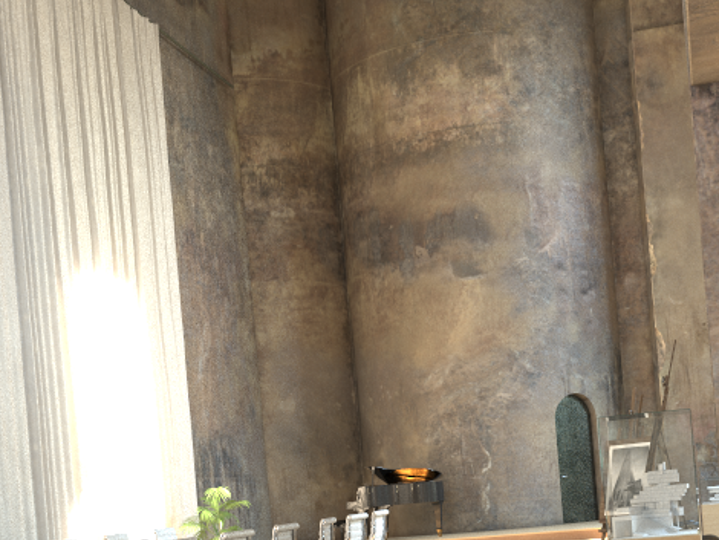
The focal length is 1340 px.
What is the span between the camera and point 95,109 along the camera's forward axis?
19135 mm

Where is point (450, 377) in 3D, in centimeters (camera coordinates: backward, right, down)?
(-2376, 160, 188)

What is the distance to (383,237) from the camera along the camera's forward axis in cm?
2482

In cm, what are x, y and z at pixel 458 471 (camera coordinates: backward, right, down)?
(-2349, 174, 352)

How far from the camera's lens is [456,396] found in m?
23.7

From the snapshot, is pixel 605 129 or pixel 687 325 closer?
pixel 687 325

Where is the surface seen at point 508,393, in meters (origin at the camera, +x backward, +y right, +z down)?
(-23.54, 2.61, 2.15)

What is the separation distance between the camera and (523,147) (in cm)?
2432

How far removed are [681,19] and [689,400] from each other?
4596 mm

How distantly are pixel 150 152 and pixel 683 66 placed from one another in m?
8.05

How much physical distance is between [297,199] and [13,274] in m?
10.3

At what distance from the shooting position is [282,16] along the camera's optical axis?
26.4 m

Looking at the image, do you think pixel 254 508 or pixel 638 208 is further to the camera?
pixel 638 208

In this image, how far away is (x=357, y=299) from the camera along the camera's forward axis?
25556 mm

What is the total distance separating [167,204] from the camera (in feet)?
69.8

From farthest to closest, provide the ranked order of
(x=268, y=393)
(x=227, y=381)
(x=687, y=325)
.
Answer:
(x=268, y=393)
(x=227, y=381)
(x=687, y=325)

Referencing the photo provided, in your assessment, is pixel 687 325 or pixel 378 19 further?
pixel 378 19

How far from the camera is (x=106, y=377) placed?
18.1 meters

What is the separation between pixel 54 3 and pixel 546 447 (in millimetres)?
10970

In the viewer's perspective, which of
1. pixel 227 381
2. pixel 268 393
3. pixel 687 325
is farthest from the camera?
pixel 268 393

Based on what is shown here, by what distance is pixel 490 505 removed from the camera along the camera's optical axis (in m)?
23.3

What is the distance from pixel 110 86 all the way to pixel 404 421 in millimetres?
8104

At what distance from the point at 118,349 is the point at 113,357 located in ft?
0.65
